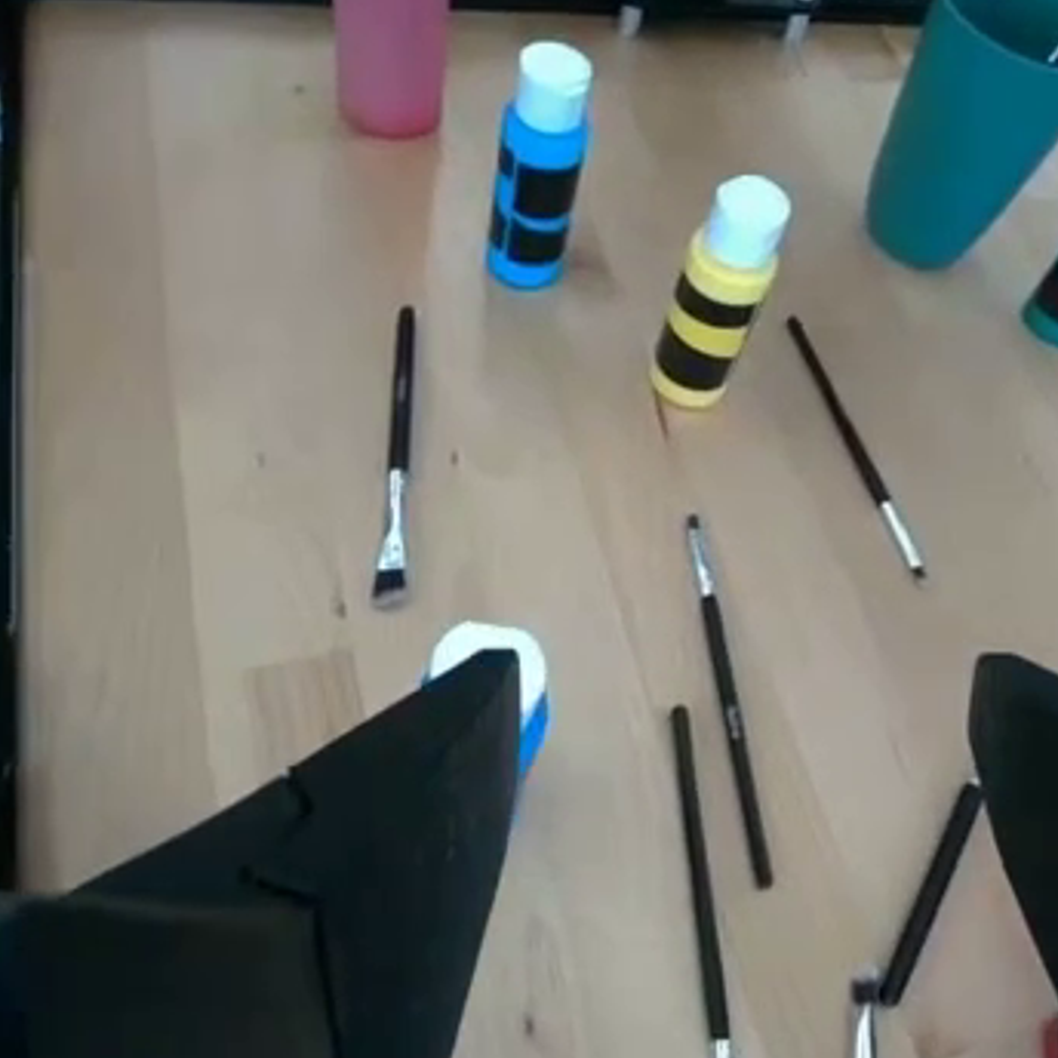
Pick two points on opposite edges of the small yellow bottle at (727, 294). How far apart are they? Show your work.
True size ≈ 3.0 cm
Endpoints: (681, 278), (757, 305)
Size in pixels = sqrt((757 - 681)^2 + (305 - 278)^2) = 81 px
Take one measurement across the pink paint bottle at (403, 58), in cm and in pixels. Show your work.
True size ≈ 4.8 cm
Endpoints: (336, 58), (444, 58)
Size in pixels = 444 - 336 = 108 px
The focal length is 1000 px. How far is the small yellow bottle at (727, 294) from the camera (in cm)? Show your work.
Distance from the camera = focal length * true size / size in pixels = 1000 * 3.0 / 81 = 37.0 cm
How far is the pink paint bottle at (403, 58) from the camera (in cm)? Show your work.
Distance from the camera = focal length * true size / size in pixels = 1000 * 4.8 / 108 = 44.4 cm
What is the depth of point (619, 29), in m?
0.561
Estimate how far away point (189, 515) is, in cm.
34.7
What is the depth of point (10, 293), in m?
0.384
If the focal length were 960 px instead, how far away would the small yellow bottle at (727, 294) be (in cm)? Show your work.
Distance from the camera = focal length * true size / size in pixels = 960 * 3.0 / 81 = 35.6 cm
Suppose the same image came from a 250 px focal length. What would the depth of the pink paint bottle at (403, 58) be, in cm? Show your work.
Distance from the camera = focal length * true size / size in pixels = 250 * 4.8 / 108 = 11.1 cm
